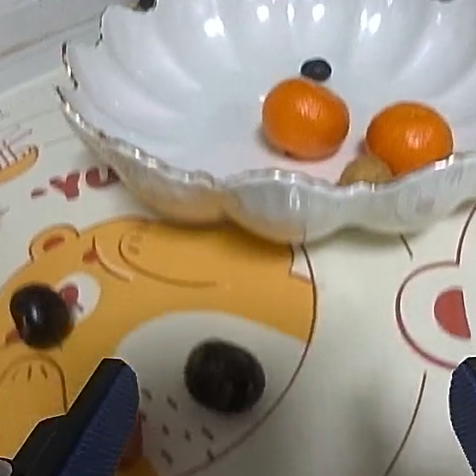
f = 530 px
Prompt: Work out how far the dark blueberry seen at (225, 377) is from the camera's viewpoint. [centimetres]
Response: 17.8 centimetres from the camera.

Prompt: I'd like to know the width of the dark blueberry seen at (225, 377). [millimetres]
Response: 29 millimetres or so.

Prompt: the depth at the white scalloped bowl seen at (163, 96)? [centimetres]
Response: Looks like 33.5 centimetres.

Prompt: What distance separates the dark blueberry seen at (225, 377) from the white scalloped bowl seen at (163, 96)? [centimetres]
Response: I'd say 21.8 centimetres.

